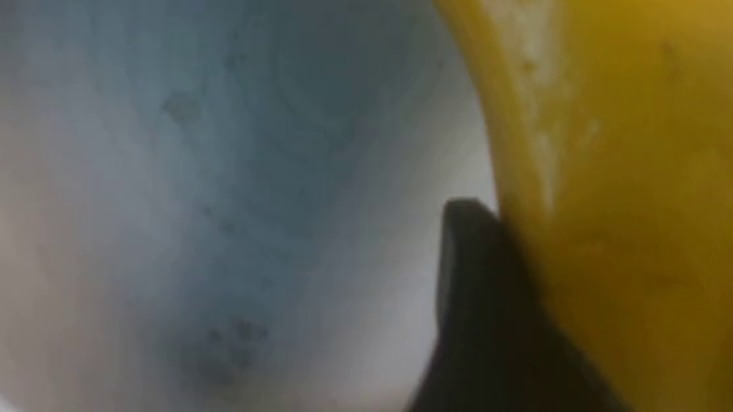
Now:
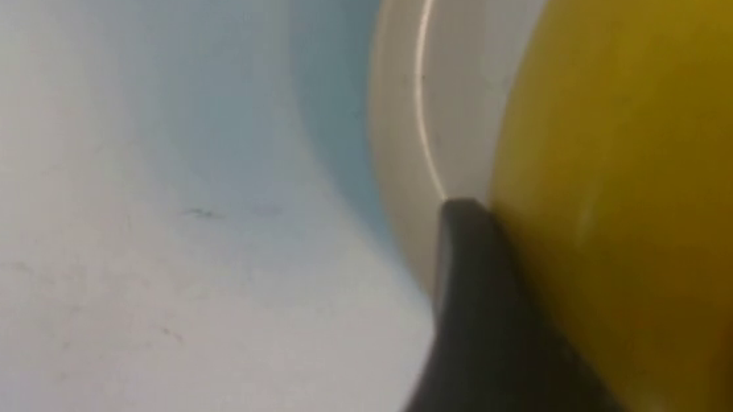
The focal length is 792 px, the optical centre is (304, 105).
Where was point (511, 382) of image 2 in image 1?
on the gripper
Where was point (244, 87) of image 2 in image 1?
out of view
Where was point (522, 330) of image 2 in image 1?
on the gripper
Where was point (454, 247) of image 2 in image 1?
on the gripper
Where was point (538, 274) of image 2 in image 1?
on the gripper
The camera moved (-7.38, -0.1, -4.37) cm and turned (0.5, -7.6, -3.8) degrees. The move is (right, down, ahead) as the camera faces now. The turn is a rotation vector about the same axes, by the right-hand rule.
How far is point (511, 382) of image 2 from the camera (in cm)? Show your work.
Match in image 1: it moves with the camera, so can't triangulate
Depth by eye ≈ 6.9 cm
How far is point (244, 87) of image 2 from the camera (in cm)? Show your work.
Match in image 1: out of view, so can't triangulate
Depth by eye ≈ 22.3 cm
